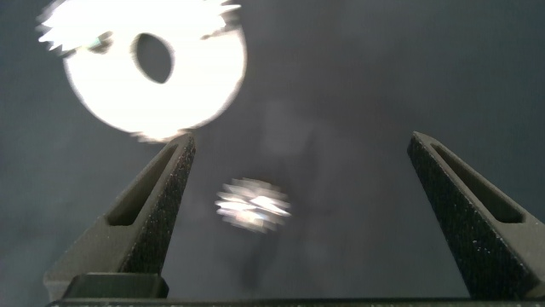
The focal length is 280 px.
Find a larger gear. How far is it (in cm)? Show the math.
Location: (204, 81)
Opposite edges: (65, 71), (244, 71)
Span in the image = 244 − 65 = 179 px
Actual span ≈ 15.2 cm
Distance = focal length × actual span / span in the image = 280 × 15.2 / 179 = 23.8 cm
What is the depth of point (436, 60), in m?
0.266
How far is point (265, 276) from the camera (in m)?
0.300
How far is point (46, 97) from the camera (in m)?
0.238
